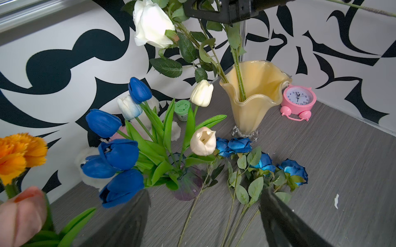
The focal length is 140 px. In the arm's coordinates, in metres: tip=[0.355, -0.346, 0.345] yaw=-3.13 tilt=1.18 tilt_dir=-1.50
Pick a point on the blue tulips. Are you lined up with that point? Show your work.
Blue tulips: pixel (120, 153)
Where the gripper would land if it went straight down: (221, 231)
Offset right in the picture ~ -0.092 m
Offset up in the picture ~ 0.047 m
Picture right, in the arm's axes = (cos(yaw), sin(yaw)) = (cos(-3.13), sin(-3.13)) = (-1.000, -0.012)
Picture up, in the arm's axes = (-sin(yaw), cos(yaw)) = (0.012, -1.000)
Move = offset right * picture right + offset up * picture up = -0.092 * (-1.000, -0.012) + 0.047 * (0.012, -1.000) = (0.093, -0.046) m
Target = tip + move = (0.355, -0.346) + (0.093, -0.046) = (0.448, -0.392) m
Length of the move = sqrt(0.093**2 + (-0.046)**2) = 0.104 m
Lined up (within 0.02 m)? 0.104 >= 0.02, so no
